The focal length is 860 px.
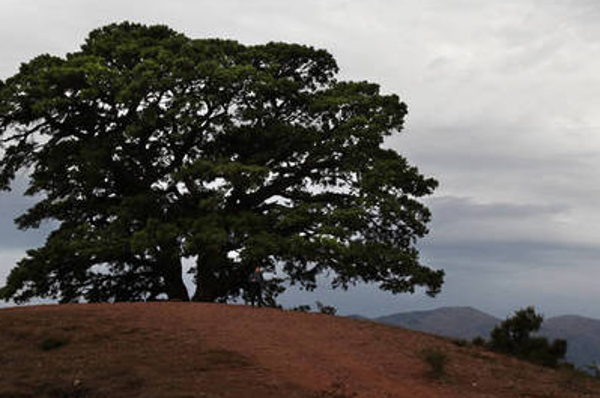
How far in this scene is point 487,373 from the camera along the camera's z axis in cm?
1966

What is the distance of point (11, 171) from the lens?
32762mm

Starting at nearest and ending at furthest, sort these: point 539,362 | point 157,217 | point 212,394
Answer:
point 212,394
point 539,362
point 157,217

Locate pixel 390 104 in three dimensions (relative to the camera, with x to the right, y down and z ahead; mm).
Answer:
(3361, -3546, 32235)

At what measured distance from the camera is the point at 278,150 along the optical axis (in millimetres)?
31318

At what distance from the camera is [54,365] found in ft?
62.7

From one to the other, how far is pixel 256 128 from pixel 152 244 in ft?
19.8

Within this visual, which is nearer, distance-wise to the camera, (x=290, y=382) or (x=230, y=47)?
(x=290, y=382)

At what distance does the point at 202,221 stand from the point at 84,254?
4.24m

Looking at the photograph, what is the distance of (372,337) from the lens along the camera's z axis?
2207 cm

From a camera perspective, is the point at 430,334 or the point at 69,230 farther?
the point at 69,230

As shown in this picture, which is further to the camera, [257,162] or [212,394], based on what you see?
[257,162]

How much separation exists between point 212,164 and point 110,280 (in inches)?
276

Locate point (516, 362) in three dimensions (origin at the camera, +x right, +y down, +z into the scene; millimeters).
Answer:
(5383, 4083, 21597)

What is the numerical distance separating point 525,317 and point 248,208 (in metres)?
10.5

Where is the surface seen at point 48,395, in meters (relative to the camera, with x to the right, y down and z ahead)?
(-5.18, 4.06, 17.51)

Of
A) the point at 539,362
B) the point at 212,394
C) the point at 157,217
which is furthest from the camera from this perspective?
the point at 157,217

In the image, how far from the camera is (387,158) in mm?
31716

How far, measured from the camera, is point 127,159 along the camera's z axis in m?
31.2

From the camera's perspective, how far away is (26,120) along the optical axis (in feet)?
104

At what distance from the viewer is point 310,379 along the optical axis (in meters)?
17.5

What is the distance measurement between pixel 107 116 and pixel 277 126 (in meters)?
6.32

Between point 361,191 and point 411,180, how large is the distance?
7.11ft
